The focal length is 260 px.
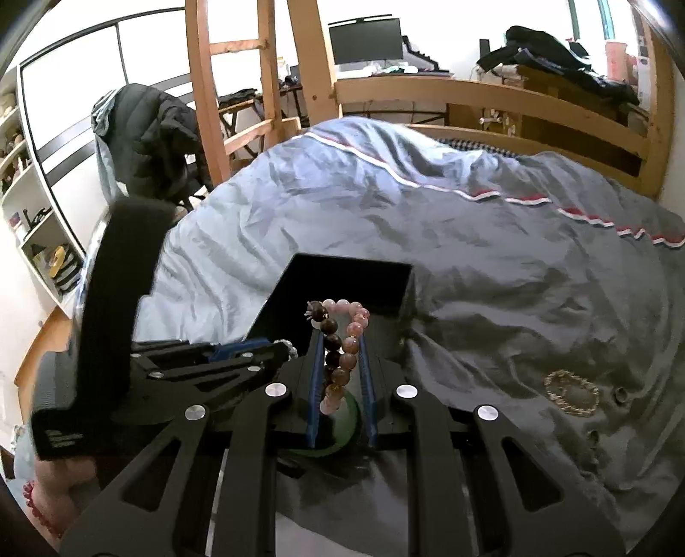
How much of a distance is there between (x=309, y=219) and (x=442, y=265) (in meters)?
0.198

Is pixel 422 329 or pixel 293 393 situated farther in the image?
pixel 422 329

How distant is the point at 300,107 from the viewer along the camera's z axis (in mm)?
1715

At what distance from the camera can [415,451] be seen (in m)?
0.054

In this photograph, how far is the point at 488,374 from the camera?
0.667ft

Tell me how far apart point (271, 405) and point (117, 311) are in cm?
6.1

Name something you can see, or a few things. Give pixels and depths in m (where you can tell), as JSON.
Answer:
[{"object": "grey duvet", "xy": [492, 257], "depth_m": 0.276}, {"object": "pink-and-brown bead bracelet", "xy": [342, 342]}]

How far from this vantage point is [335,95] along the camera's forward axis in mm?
620

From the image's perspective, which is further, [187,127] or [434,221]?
[187,127]

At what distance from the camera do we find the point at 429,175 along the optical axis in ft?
1.440

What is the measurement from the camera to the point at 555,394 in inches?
6.76

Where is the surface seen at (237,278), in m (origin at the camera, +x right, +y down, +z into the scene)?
(-0.133, 0.001, 0.316)

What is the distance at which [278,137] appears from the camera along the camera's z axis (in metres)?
0.733

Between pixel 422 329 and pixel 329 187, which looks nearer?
pixel 422 329

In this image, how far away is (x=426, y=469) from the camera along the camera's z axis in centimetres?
4.7

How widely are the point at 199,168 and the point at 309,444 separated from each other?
1.469 m

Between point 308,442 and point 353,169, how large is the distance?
422 millimetres

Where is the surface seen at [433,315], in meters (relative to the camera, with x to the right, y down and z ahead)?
(0.089, 0.038, 0.249)
